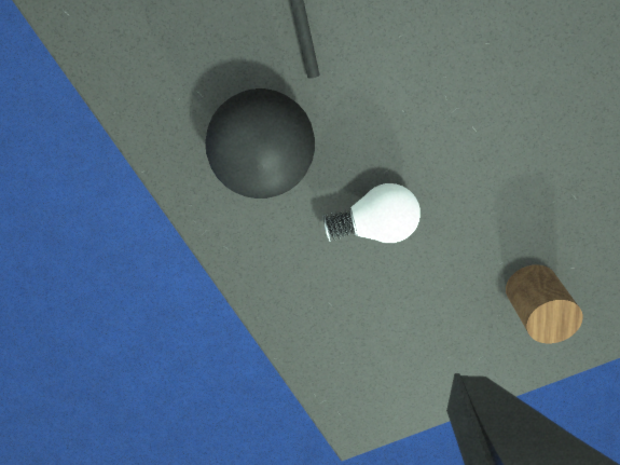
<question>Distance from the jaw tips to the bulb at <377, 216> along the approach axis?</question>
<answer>about 21.7 centimeters</answer>
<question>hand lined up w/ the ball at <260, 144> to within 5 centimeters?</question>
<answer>yes</answer>
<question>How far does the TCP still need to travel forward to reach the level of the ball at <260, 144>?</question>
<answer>about 19.0 centimeters</answer>
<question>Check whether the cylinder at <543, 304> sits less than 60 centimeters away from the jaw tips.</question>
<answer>yes</answer>
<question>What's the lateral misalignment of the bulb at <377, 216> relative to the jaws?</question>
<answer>right 7.0 centimeters</answer>
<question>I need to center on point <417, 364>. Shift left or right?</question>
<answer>right</answer>
